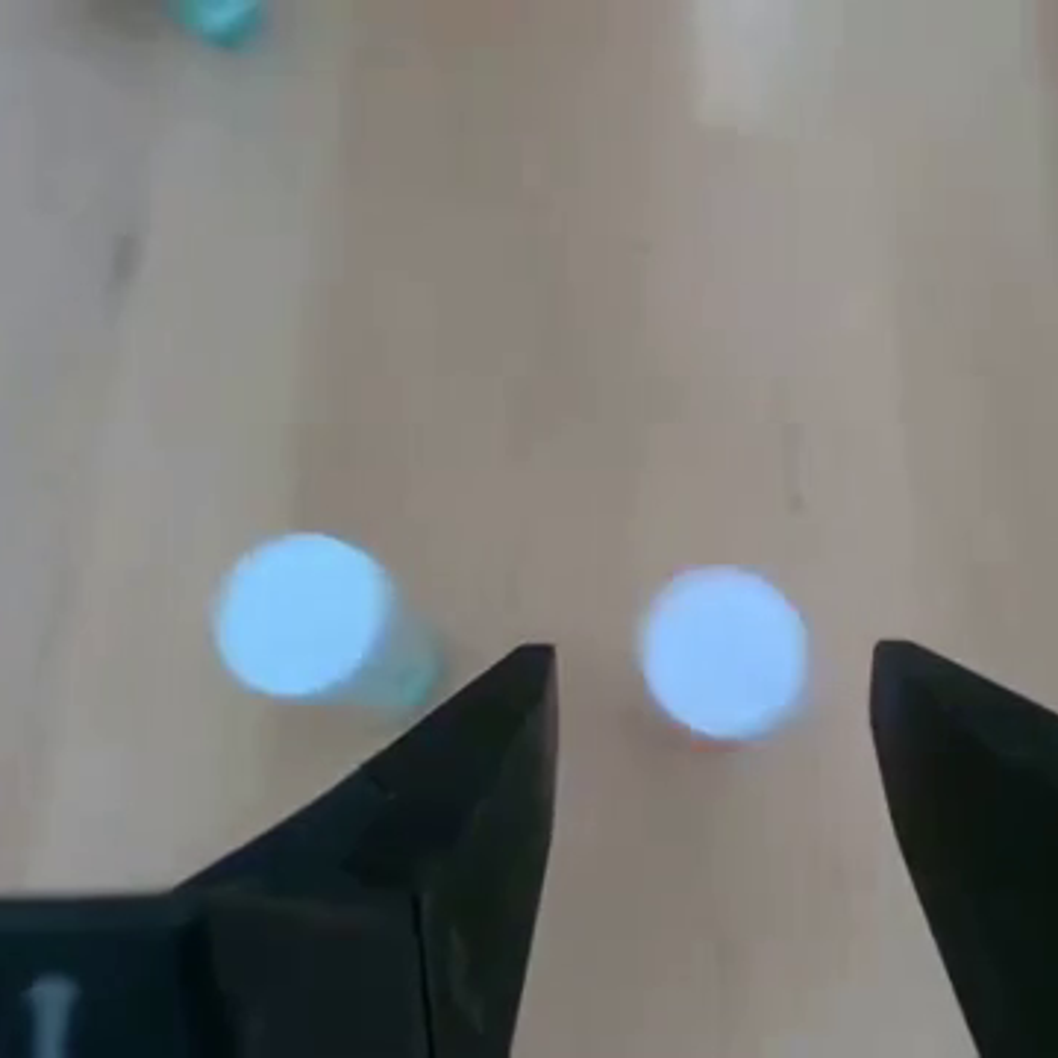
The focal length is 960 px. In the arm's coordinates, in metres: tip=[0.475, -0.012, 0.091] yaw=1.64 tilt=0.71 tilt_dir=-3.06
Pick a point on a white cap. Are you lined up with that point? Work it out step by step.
White cap: pixel (724, 630)
Where the gripper would land if lowered straight down: (715, 730)
Offset right in the picture ≈ 0.002 m
Offset up in the picture ≈ 0.015 m
Picture right, in the arm's axes = (cos(yaw), sin(yaw)) = (cos(1.64), sin(1.64)) = (-0.069, 0.998)
Picture up, in the arm's axes = (-sin(yaw), cos(yaw)) = (-0.998, -0.069)
Move = offset right × picture right + offset up × picture up = 0.002 × (-0.069, 0.998) + 0.015 × (-0.998, -0.069) = (-0.015, 0.001) m
New position = tip + move = (0.475, -0.012) + (-0.015, 0.001) = (0.460, -0.011) m
Length of the move = √((-0.015)² + 0.001²) = 0.015 m
Lined up (within 0.02 m)? 0.015 < 0.02, so yes
